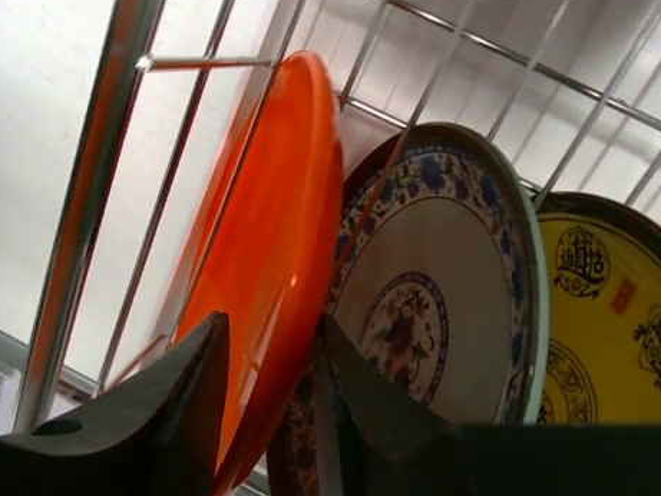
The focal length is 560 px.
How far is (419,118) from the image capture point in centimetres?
24.1

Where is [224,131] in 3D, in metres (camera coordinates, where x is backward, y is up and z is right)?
(-0.262, 0.055, -0.050)

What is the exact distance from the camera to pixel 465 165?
0.555ft

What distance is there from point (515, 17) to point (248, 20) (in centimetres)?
10.9

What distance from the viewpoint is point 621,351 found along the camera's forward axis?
165mm

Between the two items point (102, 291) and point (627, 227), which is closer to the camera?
point (627, 227)

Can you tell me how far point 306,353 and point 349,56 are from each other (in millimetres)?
149

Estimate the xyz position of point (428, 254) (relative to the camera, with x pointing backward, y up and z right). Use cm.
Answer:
(-18.6, -0.2, 3.2)

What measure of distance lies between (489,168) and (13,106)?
0.241 m

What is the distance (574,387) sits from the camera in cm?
17.8

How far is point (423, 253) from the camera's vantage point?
19.0 cm

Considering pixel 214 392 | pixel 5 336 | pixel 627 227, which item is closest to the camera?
pixel 214 392

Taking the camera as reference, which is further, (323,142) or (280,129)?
(280,129)

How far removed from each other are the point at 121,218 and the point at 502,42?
0.644 feet

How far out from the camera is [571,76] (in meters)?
0.225

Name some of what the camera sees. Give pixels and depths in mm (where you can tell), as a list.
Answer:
- yellow plate (638, 344): 160 mm
- blue-patterned plate (438, 278): 178 mm
- orange plate (264, 228)

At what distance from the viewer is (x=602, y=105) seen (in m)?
0.210

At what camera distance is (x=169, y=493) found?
7.5 cm
